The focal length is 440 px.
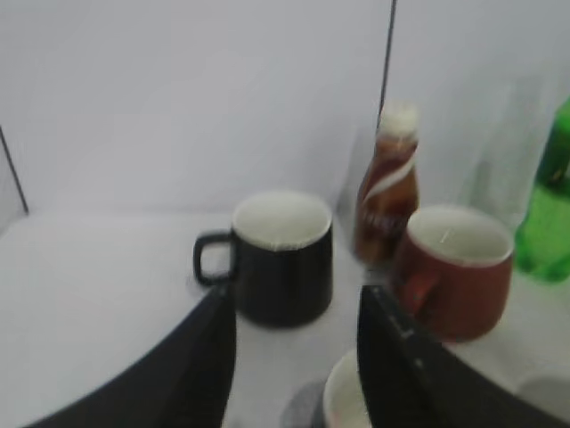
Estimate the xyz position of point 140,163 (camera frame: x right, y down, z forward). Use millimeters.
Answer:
(-161, -39, 489)

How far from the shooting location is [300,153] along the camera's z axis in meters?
0.490

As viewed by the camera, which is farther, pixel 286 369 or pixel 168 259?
pixel 168 259

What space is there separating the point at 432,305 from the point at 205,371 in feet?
0.917

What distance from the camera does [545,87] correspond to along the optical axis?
0.460 meters

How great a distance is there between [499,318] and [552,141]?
15.7 centimetres

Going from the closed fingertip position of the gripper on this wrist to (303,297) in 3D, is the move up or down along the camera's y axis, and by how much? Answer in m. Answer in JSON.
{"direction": "down", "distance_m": 0.043}

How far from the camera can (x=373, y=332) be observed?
0.100 m

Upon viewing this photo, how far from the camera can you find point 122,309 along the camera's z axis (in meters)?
0.382

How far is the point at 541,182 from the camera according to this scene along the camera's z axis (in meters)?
0.391

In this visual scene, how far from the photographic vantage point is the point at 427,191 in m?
0.519

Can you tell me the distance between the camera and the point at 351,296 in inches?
15.86

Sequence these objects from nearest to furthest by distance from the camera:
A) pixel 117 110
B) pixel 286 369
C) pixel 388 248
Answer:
pixel 286 369
pixel 388 248
pixel 117 110

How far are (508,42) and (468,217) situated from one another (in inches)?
7.55

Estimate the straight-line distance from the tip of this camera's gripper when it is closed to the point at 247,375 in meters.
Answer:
0.229

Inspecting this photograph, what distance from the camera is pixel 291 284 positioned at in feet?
1.121

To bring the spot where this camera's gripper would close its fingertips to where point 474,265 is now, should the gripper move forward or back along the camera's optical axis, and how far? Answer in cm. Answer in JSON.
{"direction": "forward", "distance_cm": 19.5}

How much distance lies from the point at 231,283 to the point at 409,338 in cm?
29.7

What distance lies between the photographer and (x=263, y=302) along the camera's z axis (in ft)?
1.152

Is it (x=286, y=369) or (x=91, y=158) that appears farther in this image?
(x=91, y=158)

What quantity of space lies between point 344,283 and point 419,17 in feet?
0.863

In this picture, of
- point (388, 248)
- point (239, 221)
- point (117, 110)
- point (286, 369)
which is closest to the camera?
point (286, 369)

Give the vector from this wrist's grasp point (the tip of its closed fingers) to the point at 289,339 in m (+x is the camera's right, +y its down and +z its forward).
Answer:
(0.001, 0.079, 0.237)

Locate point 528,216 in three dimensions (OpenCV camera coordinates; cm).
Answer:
(23.0, 1.6, 41.7)

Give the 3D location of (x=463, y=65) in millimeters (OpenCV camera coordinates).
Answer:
(180, -134, 444)

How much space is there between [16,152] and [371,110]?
38.3 centimetres
